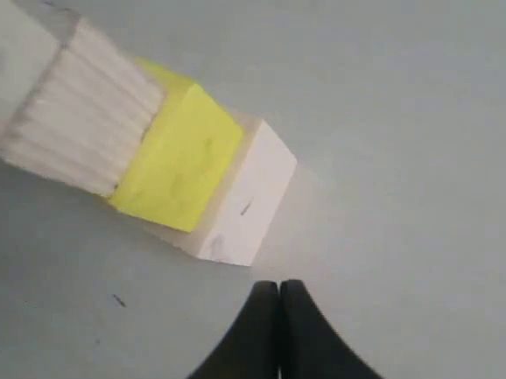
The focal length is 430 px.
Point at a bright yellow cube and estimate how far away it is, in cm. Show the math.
Position in the image: (192, 139)
Edge pixels: (156, 223), (196, 83)
Span in pixels = √((196 − 156)² + (223 − 83)²) = 146 px
True span ≈ 6.5 cm
Distance from the camera = focal length × true span ÷ span in pixels = 430 × 6.5 ÷ 146 = 19.1 cm
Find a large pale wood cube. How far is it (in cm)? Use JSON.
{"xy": [236, 218], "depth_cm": 24.7}
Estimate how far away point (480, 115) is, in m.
0.274
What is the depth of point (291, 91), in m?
0.320
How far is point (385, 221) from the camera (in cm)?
27.6
